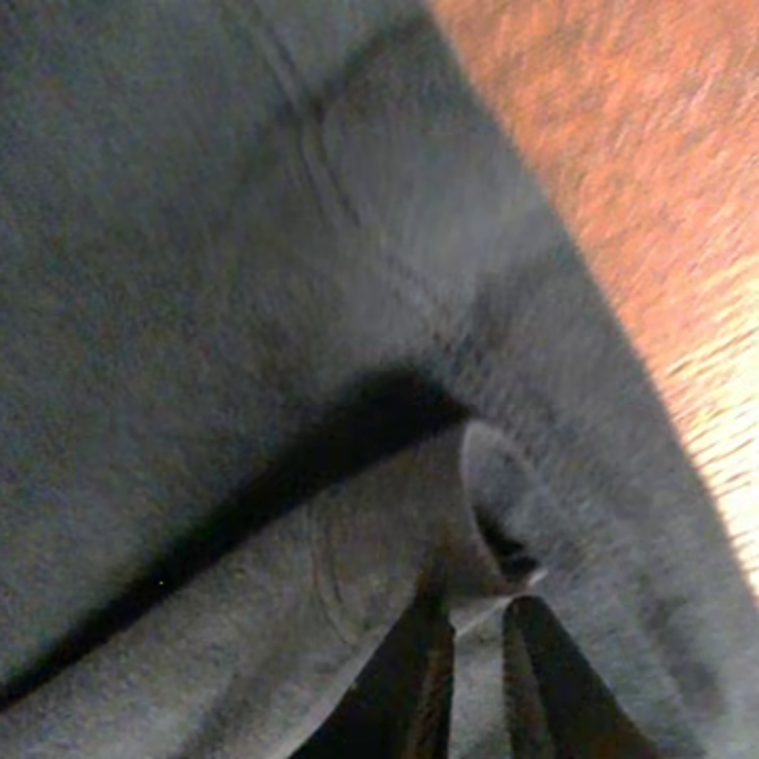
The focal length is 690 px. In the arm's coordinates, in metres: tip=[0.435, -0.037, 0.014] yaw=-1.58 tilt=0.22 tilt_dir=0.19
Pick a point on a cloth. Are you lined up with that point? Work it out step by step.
Cloth: at (192, 260)
Spot straight below the gripper: (476, 594)
Gap right in the image ≈ -0.047 m
Gap up in the image ≈ 0.049 m
Image right, in the arm's axes = (cos(yaw), sin(yaw)) = (cos(-1.58), sin(-1.58)) = (-0.009, -1.000)
Image up, in the arm's axes = (-sin(yaw), cos(yaw)) = (1.000, -0.009)
Move = gap right × image right + gap up × image up = -0.047 × (-0.009, -1.000) + 0.049 × (1.000, -0.009) = (0.049, 0.047) m
Target = tip + move = (0.435, -0.037) + (0.049, 0.047) = (0.484, 0.010) m
Length of the move = √(0.049² + 0.047²) = 0.068 m
Lined up (within 0.02 m)? 0.068 ≥ 0.02, so no
